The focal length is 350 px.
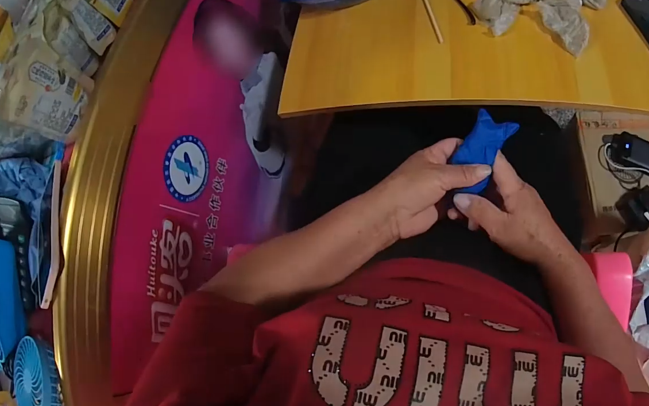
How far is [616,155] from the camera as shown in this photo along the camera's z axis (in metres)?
0.568

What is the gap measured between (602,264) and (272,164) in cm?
56.8

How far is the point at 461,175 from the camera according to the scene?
293mm

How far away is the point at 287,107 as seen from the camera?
1.557ft

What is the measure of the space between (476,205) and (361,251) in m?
0.111

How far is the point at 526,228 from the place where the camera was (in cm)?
26.4

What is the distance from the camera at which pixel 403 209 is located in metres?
0.297

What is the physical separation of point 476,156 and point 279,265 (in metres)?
0.203

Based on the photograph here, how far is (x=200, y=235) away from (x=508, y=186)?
41.9cm

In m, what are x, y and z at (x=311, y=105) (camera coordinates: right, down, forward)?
(-0.022, -0.130, 0.463)

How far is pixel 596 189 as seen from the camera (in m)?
0.577

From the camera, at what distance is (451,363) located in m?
0.172

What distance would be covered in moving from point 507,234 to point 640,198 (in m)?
0.506

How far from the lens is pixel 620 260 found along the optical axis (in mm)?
272

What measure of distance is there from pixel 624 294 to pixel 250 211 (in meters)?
0.572

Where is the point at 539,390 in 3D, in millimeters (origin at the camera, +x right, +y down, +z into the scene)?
(116, 106, 150)

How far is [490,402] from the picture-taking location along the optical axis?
0.155 meters

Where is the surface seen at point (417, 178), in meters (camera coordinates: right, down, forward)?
(0.079, -0.022, 0.297)
